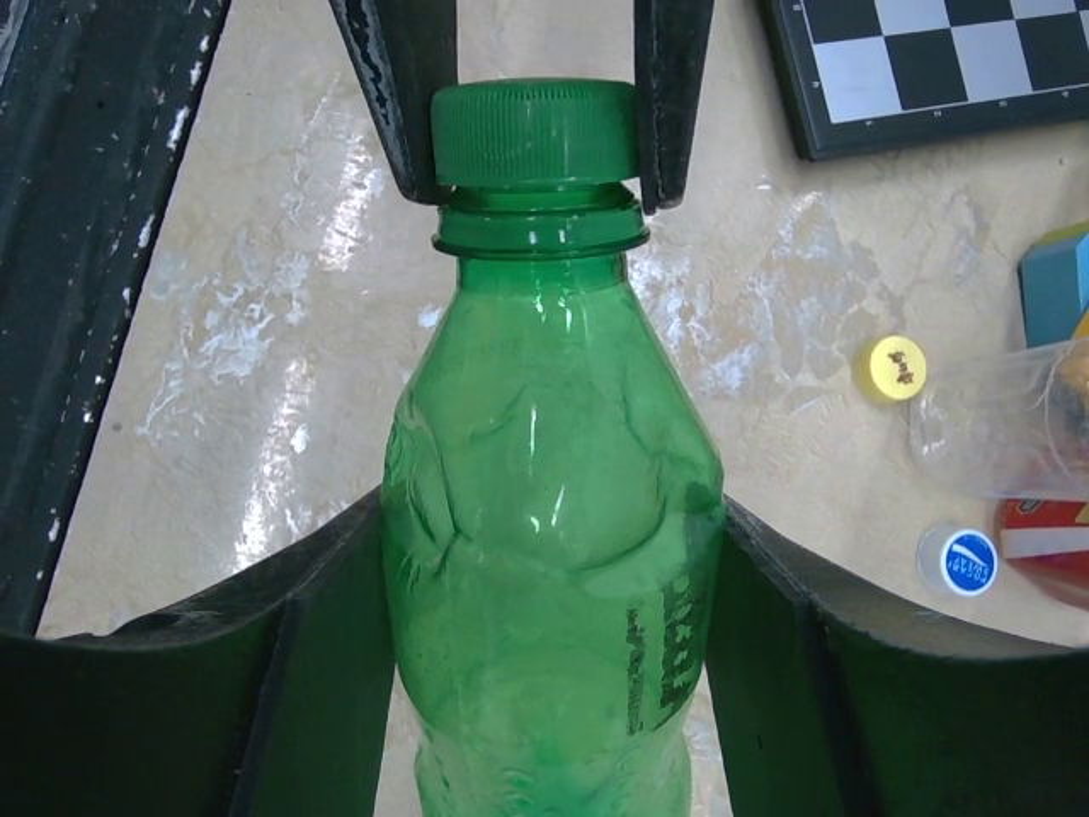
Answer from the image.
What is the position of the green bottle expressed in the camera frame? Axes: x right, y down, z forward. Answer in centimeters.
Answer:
(-0.1, 0.9, 9.3)
